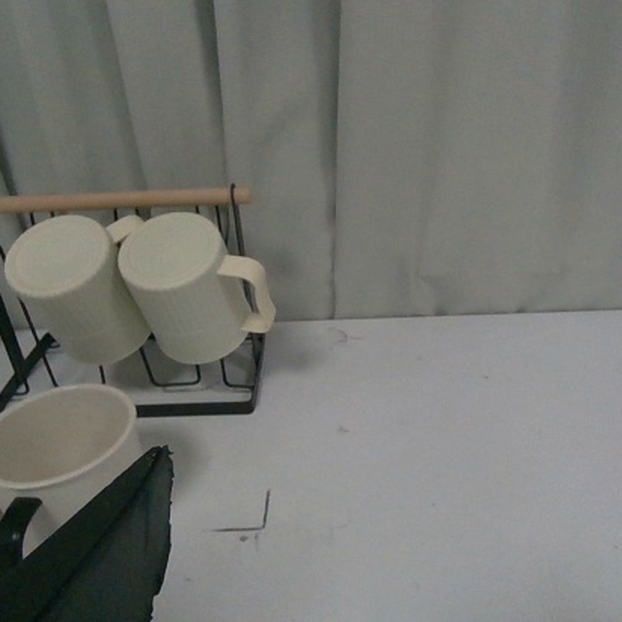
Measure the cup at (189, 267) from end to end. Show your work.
Actual size ~ 11.7 cm
Edge pixels: (162, 216), (233, 349)
Apparent size = sqrt((233 - 162)**2 + (349 - 216)**2) = 151 px
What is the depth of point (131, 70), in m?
0.460
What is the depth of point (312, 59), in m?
0.470
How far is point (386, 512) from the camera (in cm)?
41.8
